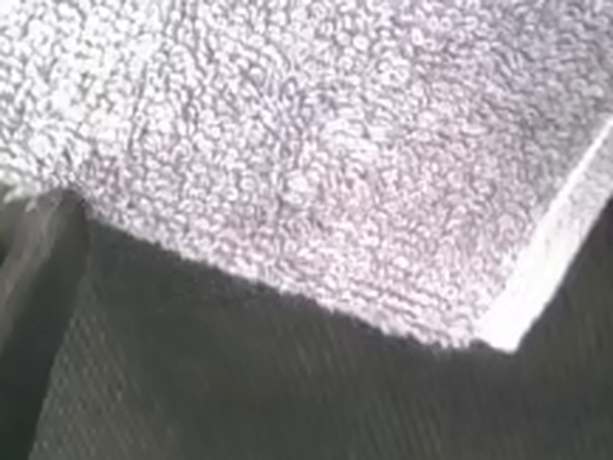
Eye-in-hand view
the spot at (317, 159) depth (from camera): 4.8 inches.
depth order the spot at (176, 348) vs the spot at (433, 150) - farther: The spot at (176, 348).
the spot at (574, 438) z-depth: 5.8 inches.
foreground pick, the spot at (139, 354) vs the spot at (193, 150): The spot at (193, 150).
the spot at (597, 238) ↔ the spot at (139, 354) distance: 2.8 inches.
